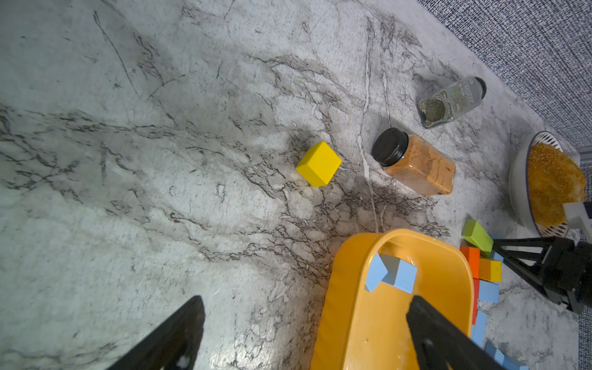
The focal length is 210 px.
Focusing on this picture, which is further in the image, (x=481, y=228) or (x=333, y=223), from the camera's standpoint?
(x=481, y=228)

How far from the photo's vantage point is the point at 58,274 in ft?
0.463

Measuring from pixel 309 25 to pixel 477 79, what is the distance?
0.846ft

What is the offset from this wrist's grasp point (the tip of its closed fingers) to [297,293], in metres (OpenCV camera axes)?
(-0.005, 0.050, 0.117)

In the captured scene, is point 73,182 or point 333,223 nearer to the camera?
point 73,182

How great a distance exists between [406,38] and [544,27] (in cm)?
26.8

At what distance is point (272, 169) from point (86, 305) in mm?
167

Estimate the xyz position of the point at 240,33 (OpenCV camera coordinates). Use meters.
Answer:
(-0.060, -0.141, 0.201)

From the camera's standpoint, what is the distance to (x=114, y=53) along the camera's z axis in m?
0.159

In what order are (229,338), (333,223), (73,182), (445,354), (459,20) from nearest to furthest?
(445,354) → (73,182) → (229,338) → (333,223) → (459,20)

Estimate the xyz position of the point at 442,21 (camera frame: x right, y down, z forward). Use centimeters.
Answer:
(23.4, -26.2, 34.4)

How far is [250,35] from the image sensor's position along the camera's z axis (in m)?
0.205

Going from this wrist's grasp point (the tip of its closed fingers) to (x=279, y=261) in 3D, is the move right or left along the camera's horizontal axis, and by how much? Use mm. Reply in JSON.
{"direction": "left", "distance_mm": 23}

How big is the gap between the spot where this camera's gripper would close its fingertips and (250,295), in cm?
11.7

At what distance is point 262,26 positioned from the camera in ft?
0.690

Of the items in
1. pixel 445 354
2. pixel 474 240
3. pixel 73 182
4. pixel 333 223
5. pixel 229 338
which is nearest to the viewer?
pixel 445 354

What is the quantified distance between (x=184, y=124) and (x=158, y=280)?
122 mm

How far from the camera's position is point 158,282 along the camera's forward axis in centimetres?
16.4

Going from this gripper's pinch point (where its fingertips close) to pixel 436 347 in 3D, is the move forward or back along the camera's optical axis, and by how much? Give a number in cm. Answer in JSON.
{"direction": "back", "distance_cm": 2.3}

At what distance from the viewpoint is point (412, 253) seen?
0.269 m

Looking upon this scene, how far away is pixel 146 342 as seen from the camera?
0.069 m

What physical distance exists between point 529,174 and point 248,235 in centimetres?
48.1

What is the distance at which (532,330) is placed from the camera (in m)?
0.414

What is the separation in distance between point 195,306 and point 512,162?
0.572 meters

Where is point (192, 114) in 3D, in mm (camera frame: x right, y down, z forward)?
(-95, -60, 180)

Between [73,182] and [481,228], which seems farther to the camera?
[481,228]

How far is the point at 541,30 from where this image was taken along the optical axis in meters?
0.355
